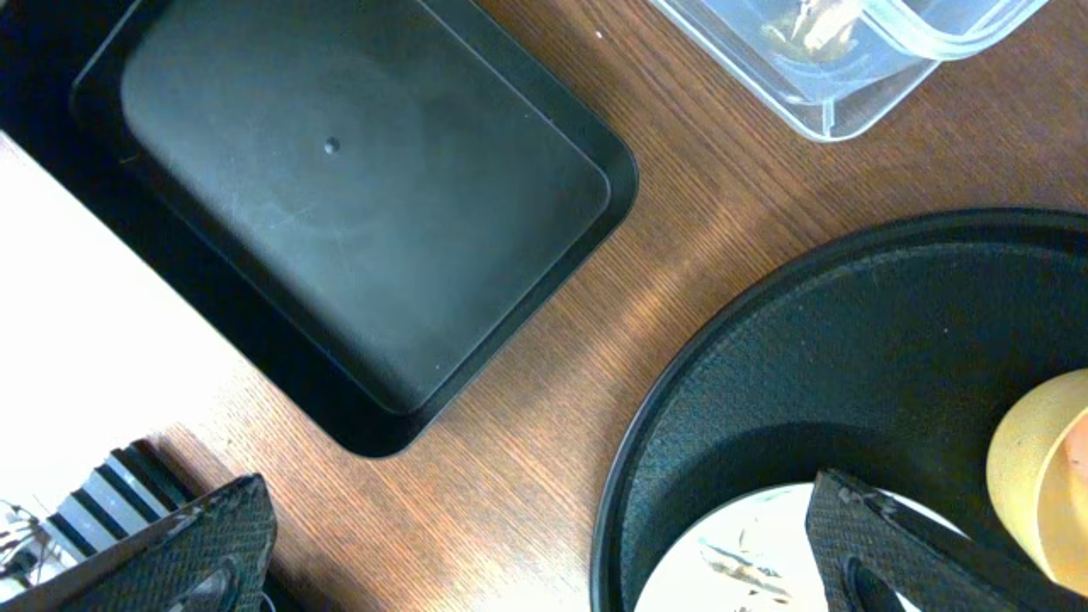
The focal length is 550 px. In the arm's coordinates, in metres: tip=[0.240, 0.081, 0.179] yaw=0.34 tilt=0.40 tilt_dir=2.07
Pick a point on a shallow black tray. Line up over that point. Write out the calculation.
Shallow black tray: at (859, 371)
Spot straight below the gripper: (567, 348)
Error right in the picture ≈ 0.145 m
Error up in the picture ≈ -0.008 m
Picture right, in the arm's axes = (cos(yaw), sin(yaw)) = (cos(0.34), sin(0.34)) = (0.943, 0.333)
Picture up, in the arm's axes = (-sin(yaw), cos(yaw)) = (-0.333, 0.943)
Move = error right × picture right + error up × picture up = 0.145 × (0.943, 0.333) + (-0.008) × (-0.333, 0.943) = (0.139, 0.041) m
Goal = tip + move = (0.240, 0.081) + (0.139, 0.041) = (0.379, 0.122) m
Distance to move = √(0.139² + 0.041²) = 0.145 m
Lined up already (within 0.02 m)? 0.145 ≥ 0.02, so no
